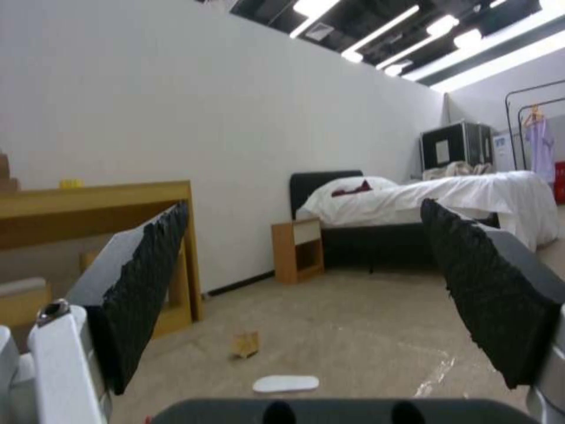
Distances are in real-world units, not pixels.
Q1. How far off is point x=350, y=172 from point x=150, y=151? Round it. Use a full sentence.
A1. As the crow flies, point x=150, y=151 to point x=350, y=172 is 9 ft.

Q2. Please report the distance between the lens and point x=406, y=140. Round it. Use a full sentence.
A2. Point x=406, y=140 has a depth from the camera of 17 ft.

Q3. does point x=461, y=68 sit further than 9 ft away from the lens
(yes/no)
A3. Yes.

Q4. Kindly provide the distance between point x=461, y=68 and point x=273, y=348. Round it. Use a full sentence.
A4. From point x=461, y=68 to point x=273, y=348 it is 22 ft.

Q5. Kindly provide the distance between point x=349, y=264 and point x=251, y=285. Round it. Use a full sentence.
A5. The estimated distance from point x=251, y=285 to point x=349, y=264 is 3 ft.

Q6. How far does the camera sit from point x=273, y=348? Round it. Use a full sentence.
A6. The depth of point x=273, y=348 is 5 ft.

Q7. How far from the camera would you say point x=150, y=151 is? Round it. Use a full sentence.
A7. Looking through the camera, point x=150, y=151 is about 8 ft away.

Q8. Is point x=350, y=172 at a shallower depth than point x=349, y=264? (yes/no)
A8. No.

